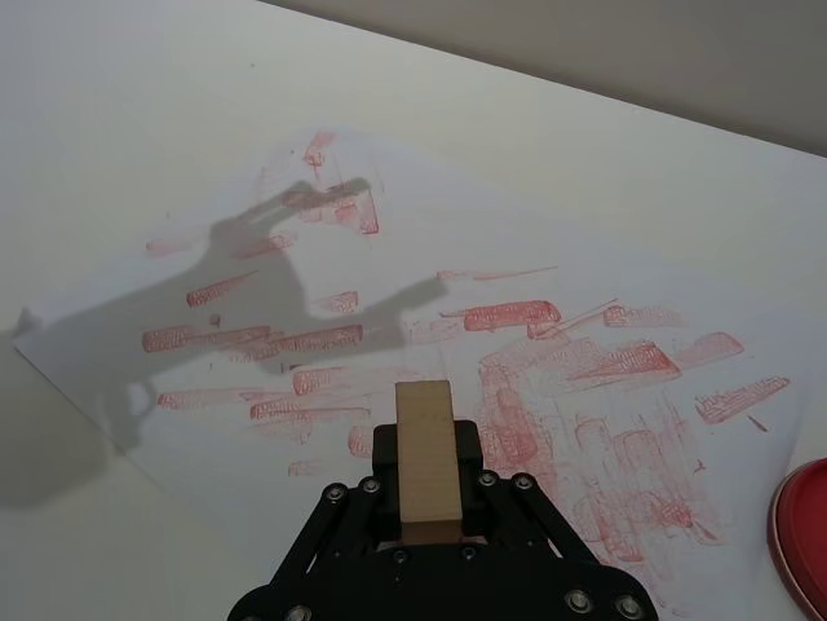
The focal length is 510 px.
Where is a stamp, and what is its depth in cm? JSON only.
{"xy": [425, 422], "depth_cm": 16.0}
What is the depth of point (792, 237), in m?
0.27
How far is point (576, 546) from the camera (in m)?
0.13
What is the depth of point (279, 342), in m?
0.26
